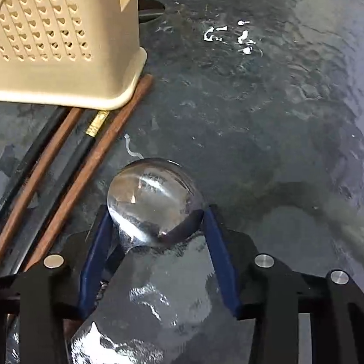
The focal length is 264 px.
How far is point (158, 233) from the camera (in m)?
0.114
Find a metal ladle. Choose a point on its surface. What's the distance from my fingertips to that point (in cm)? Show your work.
Where the fingertips would meet: pixel (159, 216), depth ≈ 12.9 cm
Metal ladle: pixel (153, 205), depth ≈ 11.8 cm
Ahead = object depth - fingertip depth = 11.8 - 12.9 = -1.1 cm
Right of the fingertips ≈ -0.3 cm
Down from the fingertips ≈ -0.8 cm
Total distance = √(ahead² + right² + down²) = √((-1.1)² + (-0.3)² + (-0.8)²) = 1.4 cm
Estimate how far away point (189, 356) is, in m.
0.096
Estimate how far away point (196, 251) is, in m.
0.122
